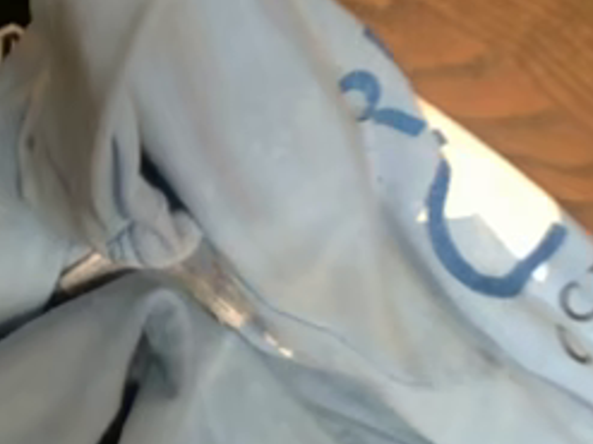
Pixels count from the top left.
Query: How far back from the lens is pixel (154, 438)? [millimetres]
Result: Roughly 202 millimetres.
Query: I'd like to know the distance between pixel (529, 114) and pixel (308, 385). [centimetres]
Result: The distance is about 12.1 centimetres.
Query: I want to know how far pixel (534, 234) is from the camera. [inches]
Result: Around 10.6 inches.
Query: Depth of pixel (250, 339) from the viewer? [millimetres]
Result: Its depth is about 218 millimetres.
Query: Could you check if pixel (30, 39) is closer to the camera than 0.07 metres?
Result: no
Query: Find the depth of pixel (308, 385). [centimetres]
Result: About 23.1 centimetres.
